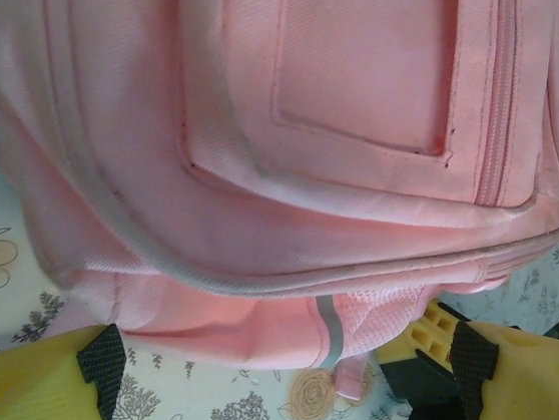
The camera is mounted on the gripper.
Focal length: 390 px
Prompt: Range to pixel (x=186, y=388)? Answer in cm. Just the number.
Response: 20.6

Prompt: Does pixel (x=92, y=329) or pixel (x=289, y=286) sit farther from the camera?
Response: pixel (x=289, y=286)

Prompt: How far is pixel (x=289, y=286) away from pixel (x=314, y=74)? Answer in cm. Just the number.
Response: 6.0

